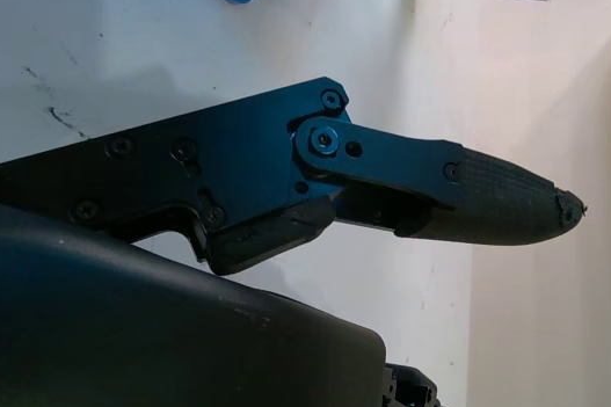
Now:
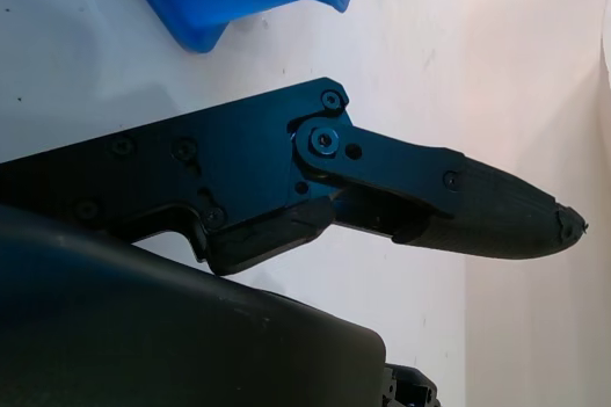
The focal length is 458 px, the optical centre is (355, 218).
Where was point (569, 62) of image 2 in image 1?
[590, 28]
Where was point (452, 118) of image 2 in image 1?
[468, 82]
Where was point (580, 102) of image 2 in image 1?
[597, 70]
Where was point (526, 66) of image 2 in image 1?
[546, 32]
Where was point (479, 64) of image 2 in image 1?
[498, 28]
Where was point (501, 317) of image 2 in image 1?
[506, 277]
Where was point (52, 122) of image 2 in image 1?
[117, 60]
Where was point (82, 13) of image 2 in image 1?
out of view
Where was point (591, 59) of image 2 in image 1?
out of view
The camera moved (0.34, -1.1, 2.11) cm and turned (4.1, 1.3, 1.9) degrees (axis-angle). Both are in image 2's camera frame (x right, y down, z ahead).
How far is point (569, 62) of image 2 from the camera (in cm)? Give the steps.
Same point in image 1: (590, 28)
Lens distortion: small
Corrected for the turn = (590, 28) rotated by (-4.1, -1.3, -1.9) degrees = (565, 60)
Parallax in x = 565 - 569 = -4 px, too small to triangulate
Depth: about 72.4 cm
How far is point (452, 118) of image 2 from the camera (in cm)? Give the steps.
Same point in image 1: (468, 82)
Lens distortion: small
Corrected for the turn = (468, 82) rotated by (-4.1, -1.3, -1.9) degrees = (451, 114)
Parallax in y = 114 - 118 = -4 px, too small to triangulate
Depth: about 61.6 cm
